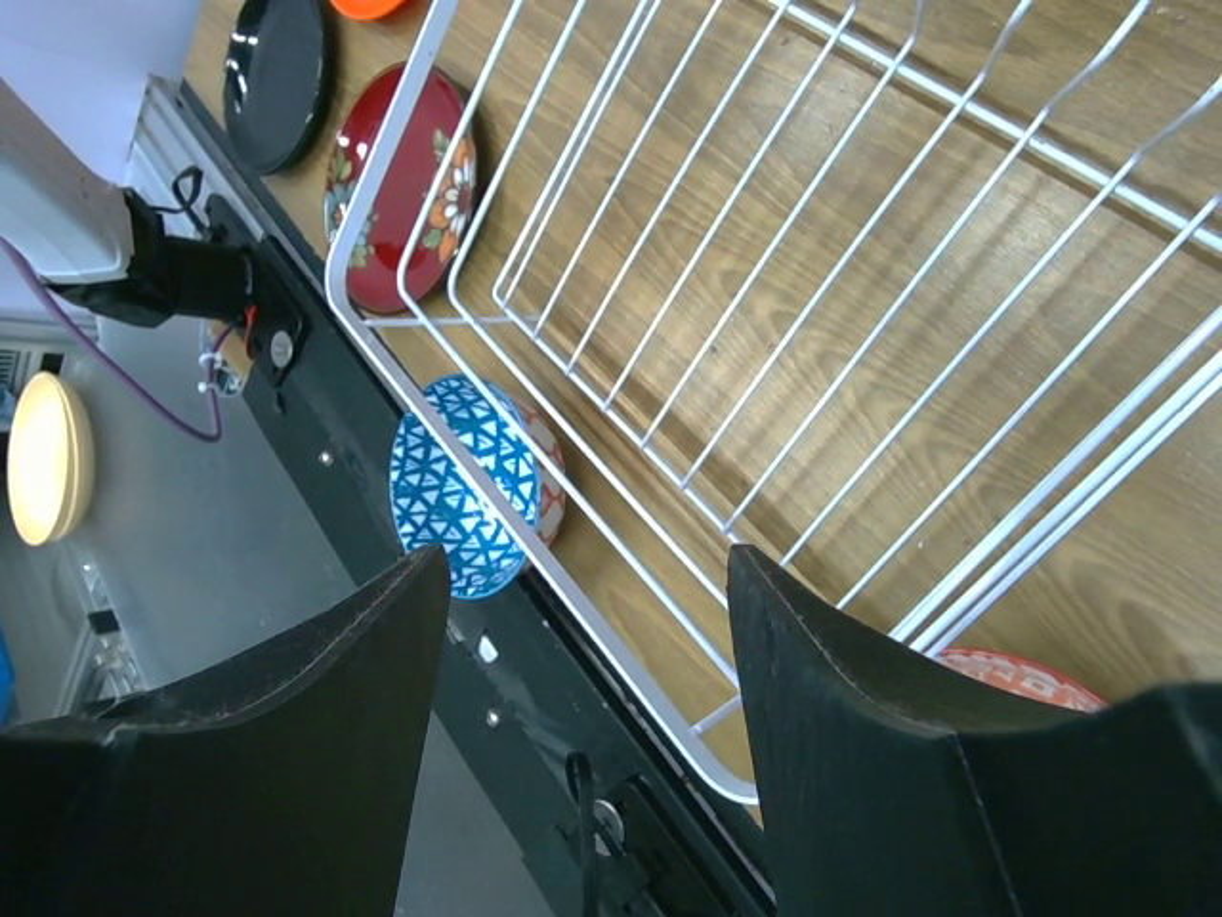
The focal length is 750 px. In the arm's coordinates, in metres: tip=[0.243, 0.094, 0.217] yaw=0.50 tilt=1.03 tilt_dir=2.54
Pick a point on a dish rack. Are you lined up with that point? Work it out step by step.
Dish rack: pixel (537, 306)
Spot straight below the gripper: (899, 504)
Error right in the picture ≈ -0.204 m
Error up in the picture ≈ 0.109 m
Picture right, in the arm's axes = (cos(yaw), sin(yaw)) = (cos(0.50), sin(0.50)) = (0.878, 0.479)
Picture up, in the arm's axes = (-sin(yaw), cos(yaw)) = (-0.479, 0.878)
Move = error right · picture right + error up · picture up = -0.204 · (0.878, 0.479) + 0.109 · (-0.479, 0.878) = (-0.231, -0.002) m
Target = tip + move = (0.243, 0.094) + (-0.231, -0.002) = (0.012, 0.092) m
Distance to move = √((-0.231)² + (-0.002)²) = 0.231 m
Lined up (within 0.02 m)? 0.231 ≥ 0.02, so no
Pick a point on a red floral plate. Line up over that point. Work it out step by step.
Red floral plate: pixel (440, 109)
Spot straight below the gripper: (899, 504)
Error right in the picture ≈ -0.271 m
Error up in the picture ≈ 0.239 m
Picture right, in the arm's axes = (cos(yaw), sin(yaw)) = (cos(0.50), sin(0.50)) = (0.878, 0.479)
Picture up, in the arm's axes = (-sin(yaw), cos(yaw)) = (-0.479, 0.878)
Move = error right · picture right + error up · picture up = -0.271 · (0.878, 0.479) + 0.239 · (-0.479, 0.878) = (-0.352, 0.080) m
Target = tip + move = (0.243, 0.094) + (-0.352, 0.080) = (-0.109, 0.174) m
Distance to move = √((-0.352)² + 0.080²) = 0.361 m
Lined up to begin with (within 0.02 m)? 0.361 ≥ 0.02, so no
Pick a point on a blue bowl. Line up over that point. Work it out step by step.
Blue bowl: pixel (434, 507)
Spot straight below the gripper: (899, 504)
Error right in the picture ≈ -0.253 m
Error up in the picture ≈ -0.006 m
Picture right, in the arm's axes = (cos(yaw), sin(yaw)) = (cos(0.50), sin(0.50)) = (0.878, 0.479)
Picture up, in the arm's axes = (-sin(yaw), cos(yaw)) = (-0.479, 0.878)
Move = error right · picture right + error up · picture up = -0.253 · (0.878, 0.479) + (-0.006) · (-0.479, 0.878) = (-0.219, -0.126) m
Target = tip + move = (0.243, 0.094) + (-0.219, -0.126) = (0.024, -0.032) m
Distance to move = √((-0.219)² + (-0.126)²) = 0.253 m
Lined up to begin with (within 0.02 m)? 0.253 ≥ 0.02, so no
